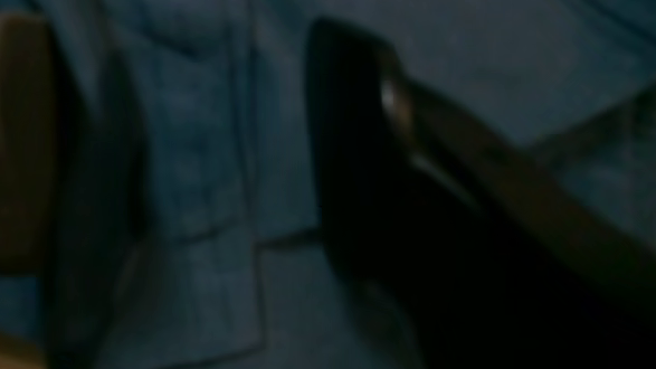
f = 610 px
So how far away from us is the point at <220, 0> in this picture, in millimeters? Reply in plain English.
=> The estimated depth of the point at <220, 0> from the camera is 101 mm.
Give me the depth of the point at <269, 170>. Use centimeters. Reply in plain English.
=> The z-distance from the camera to the point at <269, 170> is 11.5 cm.
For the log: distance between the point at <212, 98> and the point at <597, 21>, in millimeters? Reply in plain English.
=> The point at <212, 98> and the point at <597, 21> are 77 mm apart.
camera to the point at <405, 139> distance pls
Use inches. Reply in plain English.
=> The z-distance from the camera to the point at <405, 139> is 3.3 in.
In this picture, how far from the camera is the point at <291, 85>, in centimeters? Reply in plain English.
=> The point at <291, 85> has a depth from the camera of 11.3 cm.
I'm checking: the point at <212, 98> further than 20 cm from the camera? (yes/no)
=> No.
